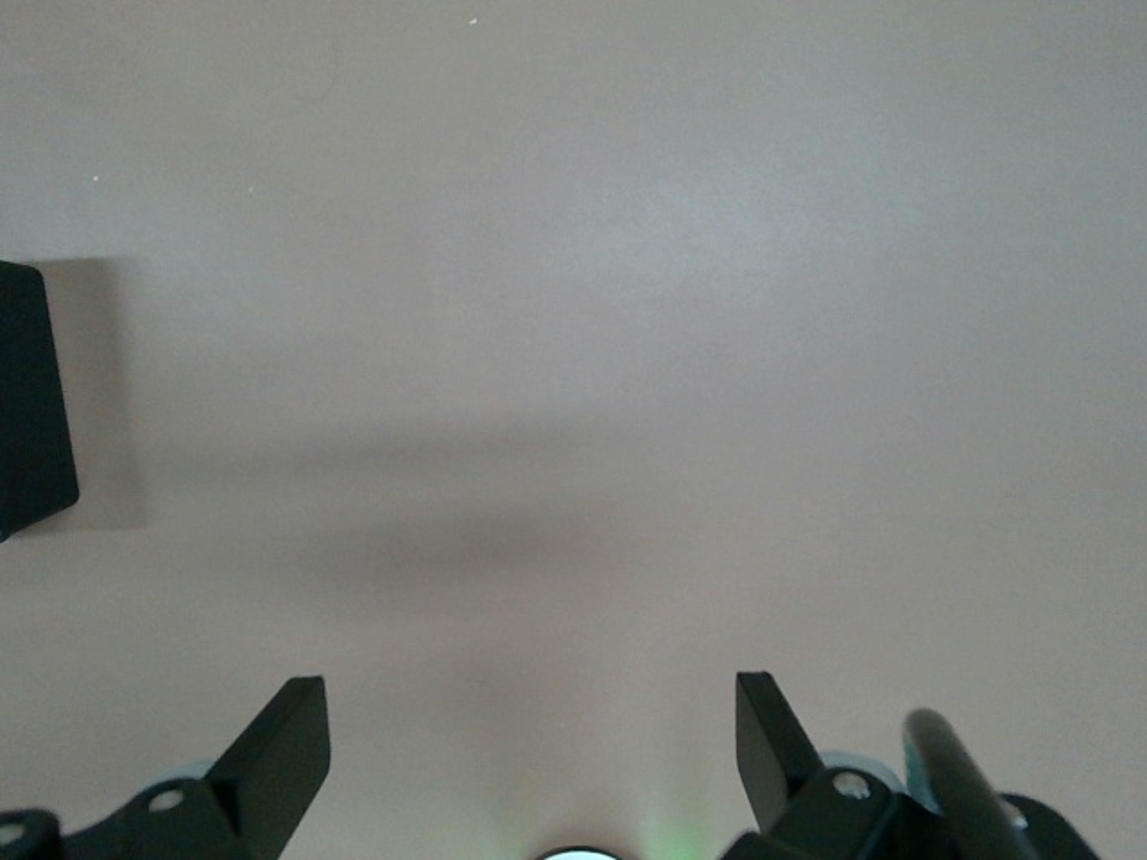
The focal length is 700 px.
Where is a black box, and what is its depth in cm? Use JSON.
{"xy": [38, 466], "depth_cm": 60.3}
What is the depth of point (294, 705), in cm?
13.8
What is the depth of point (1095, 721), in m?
0.669
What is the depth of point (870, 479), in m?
0.638
